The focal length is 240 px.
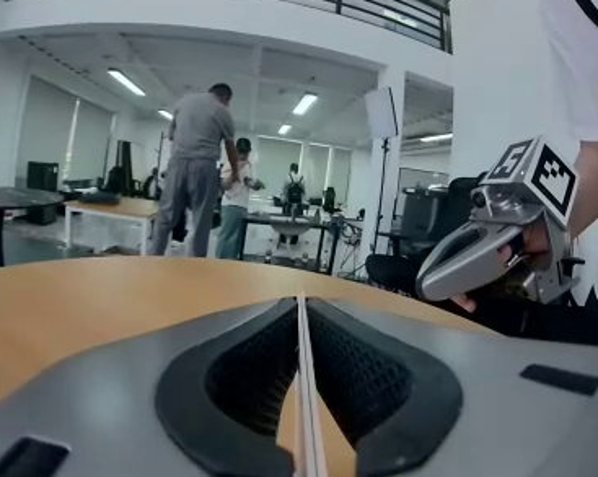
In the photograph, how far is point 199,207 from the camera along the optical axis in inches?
71.65

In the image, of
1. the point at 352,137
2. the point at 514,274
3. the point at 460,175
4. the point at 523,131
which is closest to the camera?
the point at 514,274

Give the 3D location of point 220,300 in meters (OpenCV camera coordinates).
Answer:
(-0.135, 0.111, 0.426)

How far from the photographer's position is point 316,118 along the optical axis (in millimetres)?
4100

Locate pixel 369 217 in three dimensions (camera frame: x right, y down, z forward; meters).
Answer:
(0.669, -0.189, 2.311)

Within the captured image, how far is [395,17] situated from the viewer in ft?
6.305

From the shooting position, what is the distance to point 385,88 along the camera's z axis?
4.668 ft

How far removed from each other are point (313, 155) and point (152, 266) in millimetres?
4443

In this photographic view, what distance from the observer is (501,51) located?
1.476 m

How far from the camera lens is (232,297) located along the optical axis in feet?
1.453

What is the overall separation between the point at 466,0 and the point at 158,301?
139.69 inches

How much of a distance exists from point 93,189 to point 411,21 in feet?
20.314

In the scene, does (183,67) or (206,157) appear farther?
(183,67)

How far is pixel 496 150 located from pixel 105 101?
6341 millimetres

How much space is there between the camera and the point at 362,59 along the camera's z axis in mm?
1855

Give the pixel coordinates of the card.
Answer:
[305,407]

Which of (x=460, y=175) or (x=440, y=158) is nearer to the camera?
(x=460, y=175)

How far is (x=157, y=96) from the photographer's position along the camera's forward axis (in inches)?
148.63
